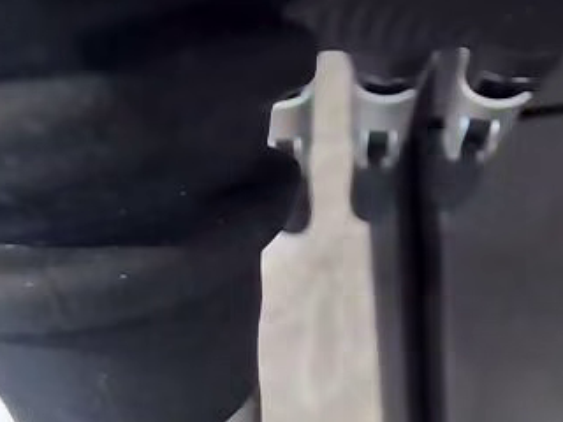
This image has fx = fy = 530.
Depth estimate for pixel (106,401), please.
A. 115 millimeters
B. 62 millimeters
B
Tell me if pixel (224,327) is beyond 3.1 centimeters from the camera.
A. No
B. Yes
B
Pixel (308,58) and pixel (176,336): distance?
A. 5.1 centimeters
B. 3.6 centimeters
B
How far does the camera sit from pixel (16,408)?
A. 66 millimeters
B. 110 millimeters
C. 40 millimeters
A
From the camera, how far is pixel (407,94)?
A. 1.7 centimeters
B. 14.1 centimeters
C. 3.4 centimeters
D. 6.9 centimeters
B
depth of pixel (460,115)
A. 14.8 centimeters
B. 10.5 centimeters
A
